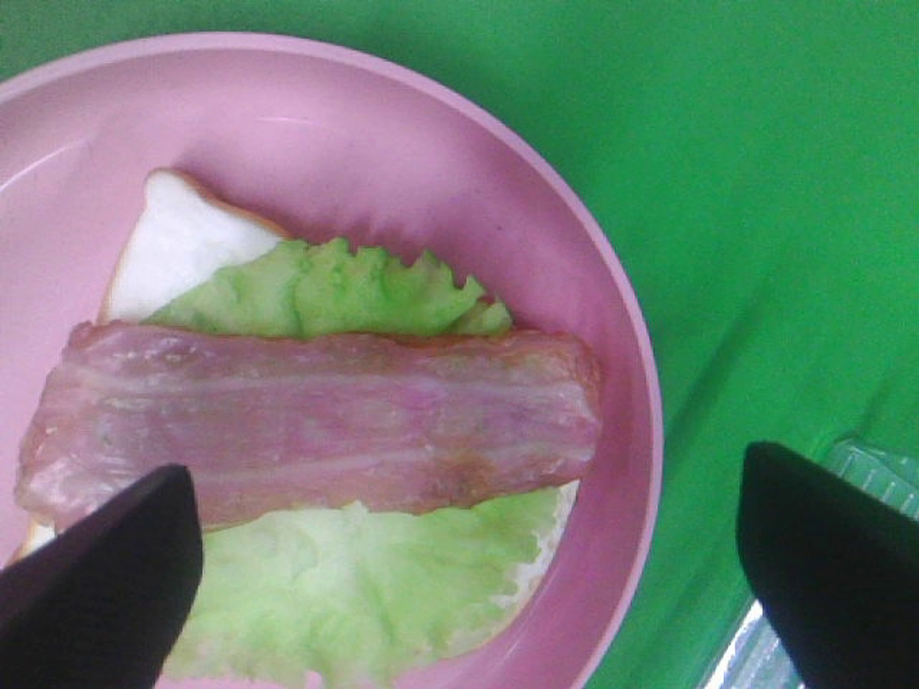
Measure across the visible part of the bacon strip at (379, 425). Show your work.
Actual size ≈ 13.6 cm
Endpoints: (30, 425), (599, 425)
Size in pixels = 599 - 30 = 569 px
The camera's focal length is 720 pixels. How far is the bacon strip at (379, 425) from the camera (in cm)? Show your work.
Distance = focal length · actual size / size in pixels = 720 · 13.6 / 569 = 17.2 cm
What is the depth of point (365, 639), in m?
0.187
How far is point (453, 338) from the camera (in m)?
0.179
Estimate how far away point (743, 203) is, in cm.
23.2
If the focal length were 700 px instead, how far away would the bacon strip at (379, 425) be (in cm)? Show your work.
Distance = focal length · actual size / size in pixels = 700 · 13.6 / 569 = 16.7 cm
